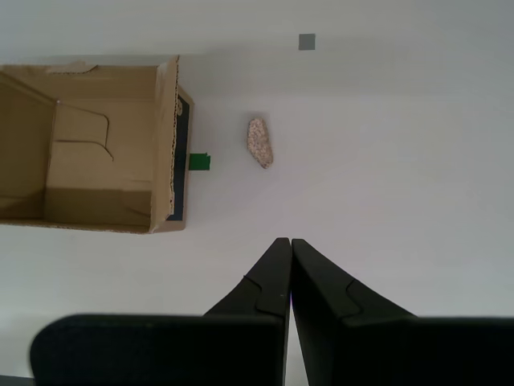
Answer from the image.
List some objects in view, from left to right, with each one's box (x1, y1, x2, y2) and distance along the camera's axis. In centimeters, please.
1. open cardboard box: [0, 57, 193, 233], 47.2 cm
2. green tape piece: [189, 153, 210, 170], 45.6 cm
3. brown speckled stone: [247, 118, 273, 169], 42.1 cm
4. gray square: [299, 34, 316, 51], 44.7 cm

